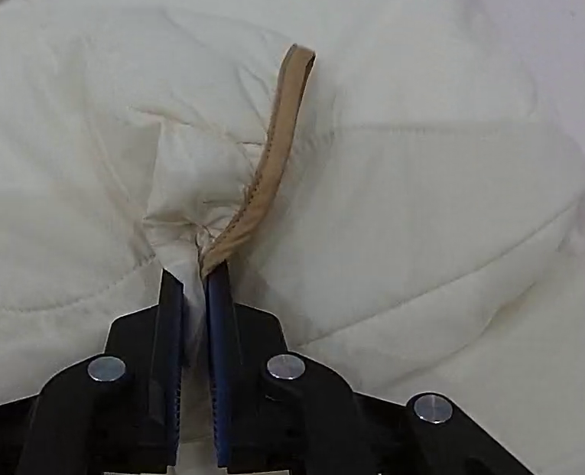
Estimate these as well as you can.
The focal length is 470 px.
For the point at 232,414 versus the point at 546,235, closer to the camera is the point at 232,414.
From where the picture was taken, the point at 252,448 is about 6.9 centimeters away.
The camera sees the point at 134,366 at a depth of 7.7 centimeters.
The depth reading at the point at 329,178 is 12.0 centimeters.
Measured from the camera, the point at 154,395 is 7.2 centimeters away.
